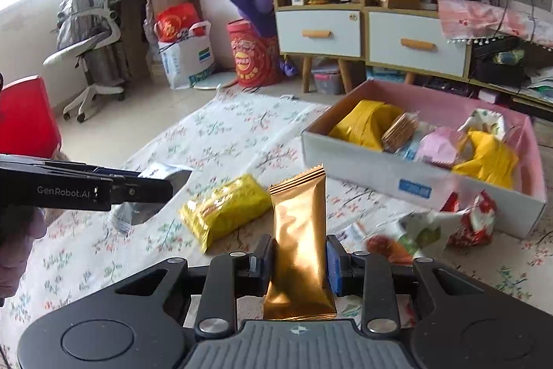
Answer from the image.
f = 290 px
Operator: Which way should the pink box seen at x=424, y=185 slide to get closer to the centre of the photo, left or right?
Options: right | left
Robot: left
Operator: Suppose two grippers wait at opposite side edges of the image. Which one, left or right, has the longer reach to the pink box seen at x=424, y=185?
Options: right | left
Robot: left
